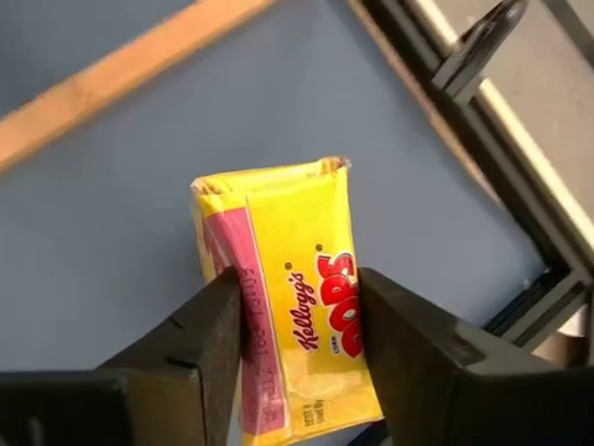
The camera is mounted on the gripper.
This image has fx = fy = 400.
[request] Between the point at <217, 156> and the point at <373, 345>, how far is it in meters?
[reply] 0.170
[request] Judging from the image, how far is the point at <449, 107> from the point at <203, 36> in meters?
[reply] 0.161
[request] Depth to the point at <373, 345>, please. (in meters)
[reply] 0.094
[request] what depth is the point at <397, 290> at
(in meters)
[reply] 0.091
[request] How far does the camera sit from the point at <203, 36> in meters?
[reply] 0.239
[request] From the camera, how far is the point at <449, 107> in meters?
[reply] 0.265
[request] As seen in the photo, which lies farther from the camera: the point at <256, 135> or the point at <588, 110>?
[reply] point at <588, 110>
